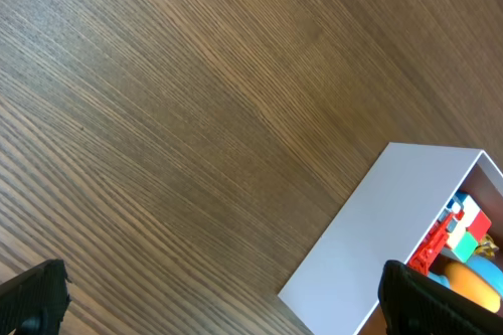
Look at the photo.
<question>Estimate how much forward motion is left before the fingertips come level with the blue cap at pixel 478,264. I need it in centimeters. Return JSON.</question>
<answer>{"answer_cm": 16.5}</answer>
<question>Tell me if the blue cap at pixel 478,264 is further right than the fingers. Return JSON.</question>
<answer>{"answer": true}</answer>
